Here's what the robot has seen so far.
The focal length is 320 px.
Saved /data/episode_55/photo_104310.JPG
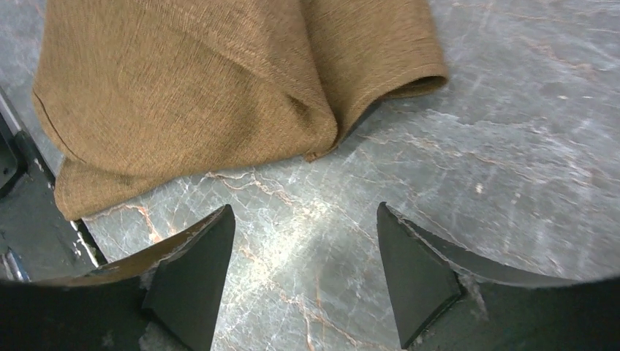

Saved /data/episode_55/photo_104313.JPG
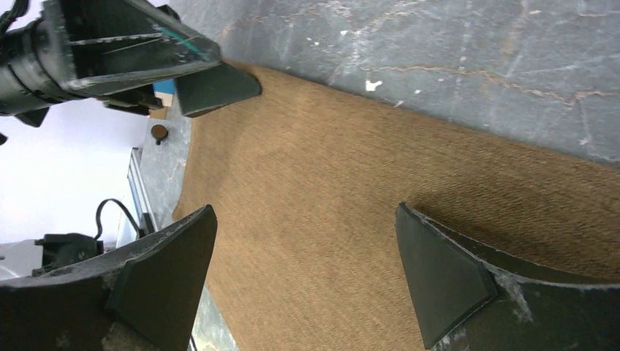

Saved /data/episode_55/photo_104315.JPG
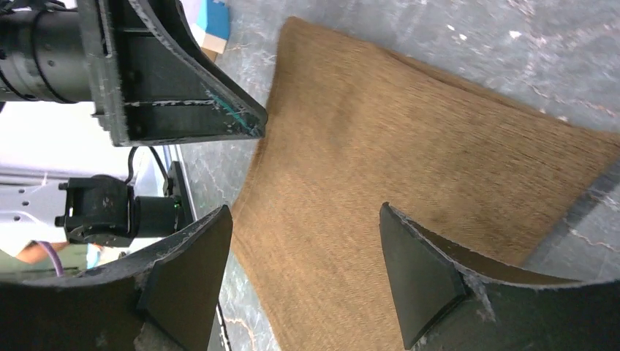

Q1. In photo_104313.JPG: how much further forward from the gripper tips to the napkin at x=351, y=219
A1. 17 millimetres

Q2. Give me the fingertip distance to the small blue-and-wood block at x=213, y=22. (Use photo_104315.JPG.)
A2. 366 millimetres

